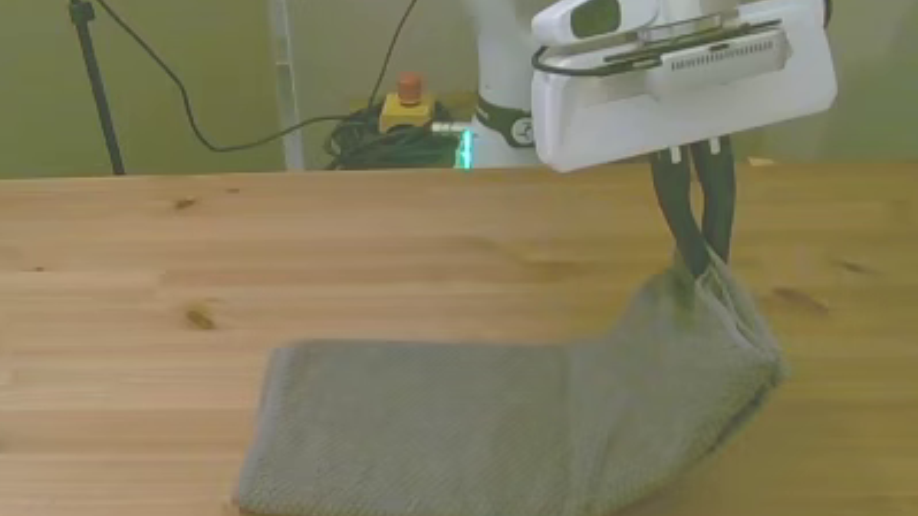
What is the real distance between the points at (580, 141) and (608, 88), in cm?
3.8
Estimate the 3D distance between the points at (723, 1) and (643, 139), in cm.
9.6
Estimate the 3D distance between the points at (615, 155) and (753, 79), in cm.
10.1
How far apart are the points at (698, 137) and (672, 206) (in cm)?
4.9
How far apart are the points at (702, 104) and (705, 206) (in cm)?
7.1
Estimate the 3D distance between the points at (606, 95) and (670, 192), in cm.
8.1
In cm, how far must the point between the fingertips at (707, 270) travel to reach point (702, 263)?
1.6
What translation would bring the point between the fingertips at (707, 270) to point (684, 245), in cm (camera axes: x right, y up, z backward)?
-1.8, 1.8, 0.7
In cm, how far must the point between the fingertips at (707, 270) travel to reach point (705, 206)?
4.7
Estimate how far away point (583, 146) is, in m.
0.585
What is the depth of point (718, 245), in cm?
61.4
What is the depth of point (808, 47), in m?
0.584
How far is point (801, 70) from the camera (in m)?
0.587
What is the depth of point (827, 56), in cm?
58.6
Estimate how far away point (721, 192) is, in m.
0.606
